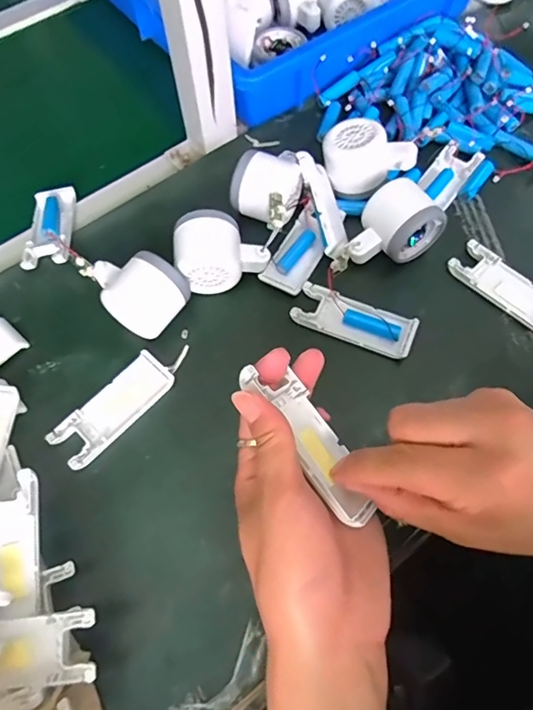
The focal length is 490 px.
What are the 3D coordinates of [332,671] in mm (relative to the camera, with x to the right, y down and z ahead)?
(29, 140, 217)

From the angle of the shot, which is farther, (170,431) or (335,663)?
(170,431)

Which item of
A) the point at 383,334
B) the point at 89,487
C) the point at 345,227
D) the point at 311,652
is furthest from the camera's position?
the point at 345,227

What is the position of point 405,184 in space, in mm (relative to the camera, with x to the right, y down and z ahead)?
(126, -155, 444)

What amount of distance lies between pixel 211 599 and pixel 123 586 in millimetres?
63

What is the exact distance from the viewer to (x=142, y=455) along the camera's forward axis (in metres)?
0.389

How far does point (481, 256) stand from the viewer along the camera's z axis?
45.6cm

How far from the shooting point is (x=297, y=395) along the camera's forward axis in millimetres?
294

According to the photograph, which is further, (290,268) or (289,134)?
(289,134)

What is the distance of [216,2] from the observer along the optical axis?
39.4 cm

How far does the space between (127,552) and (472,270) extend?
375 millimetres

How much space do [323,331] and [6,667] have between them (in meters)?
0.321

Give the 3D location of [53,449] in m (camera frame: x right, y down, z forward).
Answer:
(-0.167, 0.074, 0.384)

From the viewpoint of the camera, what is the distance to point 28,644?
30.6cm

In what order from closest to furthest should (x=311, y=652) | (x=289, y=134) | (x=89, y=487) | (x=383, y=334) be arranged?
(x=311, y=652), (x=89, y=487), (x=383, y=334), (x=289, y=134)

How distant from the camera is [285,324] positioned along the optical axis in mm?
433

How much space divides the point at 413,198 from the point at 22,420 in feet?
1.262

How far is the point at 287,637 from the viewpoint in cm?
22.0

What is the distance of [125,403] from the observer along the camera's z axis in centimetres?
40.5

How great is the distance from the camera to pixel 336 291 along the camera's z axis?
0.434m

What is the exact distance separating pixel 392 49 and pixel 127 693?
64.3 centimetres

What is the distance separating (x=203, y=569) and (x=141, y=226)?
12.59 inches

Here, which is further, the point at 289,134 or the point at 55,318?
the point at 289,134
